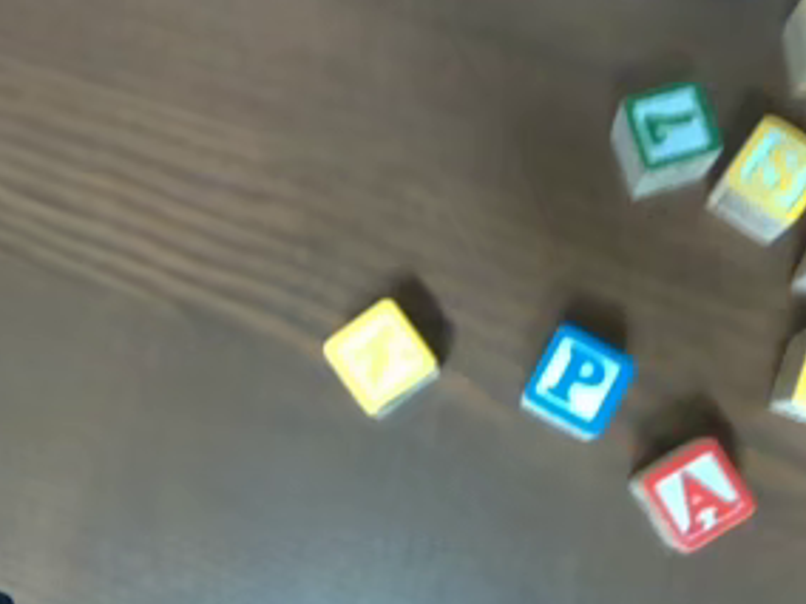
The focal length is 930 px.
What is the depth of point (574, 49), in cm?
37.6
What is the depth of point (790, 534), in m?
0.341
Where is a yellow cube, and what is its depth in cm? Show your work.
Location: (378, 353)
Endpoints: (355, 322), (408, 395)
Apparent size = √((408 - 355)² + (395 - 322)²) = 90 px
Real size ≈ 3.2 cm
Distance from the camera = focal length · real size / apparent size = 930 · 3.2 / 90 = 33.1 cm
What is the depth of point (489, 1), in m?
0.381
